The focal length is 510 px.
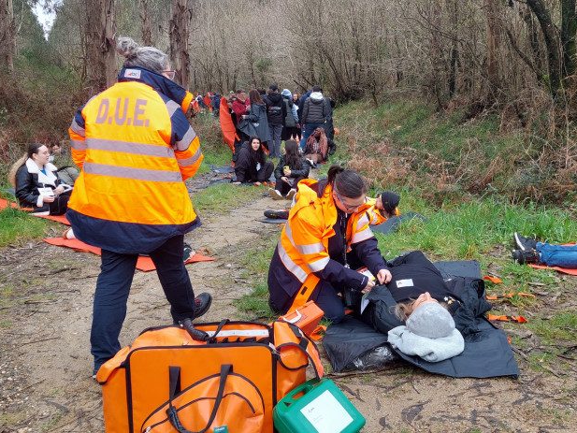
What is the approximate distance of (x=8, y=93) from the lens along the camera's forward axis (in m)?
12.8

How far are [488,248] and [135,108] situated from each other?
12.7 ft

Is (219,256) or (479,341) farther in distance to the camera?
(219,256)

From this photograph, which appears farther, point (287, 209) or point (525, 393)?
point (287, 209)

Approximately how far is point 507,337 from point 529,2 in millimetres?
6509

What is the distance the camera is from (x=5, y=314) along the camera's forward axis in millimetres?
3865

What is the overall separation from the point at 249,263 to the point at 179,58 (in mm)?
8803

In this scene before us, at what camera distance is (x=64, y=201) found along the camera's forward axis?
635 centimetres

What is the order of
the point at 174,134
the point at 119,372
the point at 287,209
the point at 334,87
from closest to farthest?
the point at 119,372, the point at 174,134, the point at 287,209, the point at 334,87

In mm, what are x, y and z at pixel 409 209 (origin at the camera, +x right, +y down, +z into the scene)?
(1666, -91, 7093)

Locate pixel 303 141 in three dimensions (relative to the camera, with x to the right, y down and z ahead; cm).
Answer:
(38, -189, 1297)

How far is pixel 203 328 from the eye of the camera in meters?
2.63

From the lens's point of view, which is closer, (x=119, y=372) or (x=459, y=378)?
(x=119, y=372)

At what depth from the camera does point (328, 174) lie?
342cm

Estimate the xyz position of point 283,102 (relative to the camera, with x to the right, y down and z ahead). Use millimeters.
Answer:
(-111, -2711, 12220)

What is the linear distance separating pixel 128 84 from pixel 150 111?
0.68ft

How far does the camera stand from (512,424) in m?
2.53

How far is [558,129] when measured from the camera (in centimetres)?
795

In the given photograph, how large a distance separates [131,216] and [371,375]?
5.49ft

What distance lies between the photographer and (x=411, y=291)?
348 cm

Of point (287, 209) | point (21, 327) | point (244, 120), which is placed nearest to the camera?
point (21, 327)

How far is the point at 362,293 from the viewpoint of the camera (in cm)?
366

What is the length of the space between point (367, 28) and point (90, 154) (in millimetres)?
16318
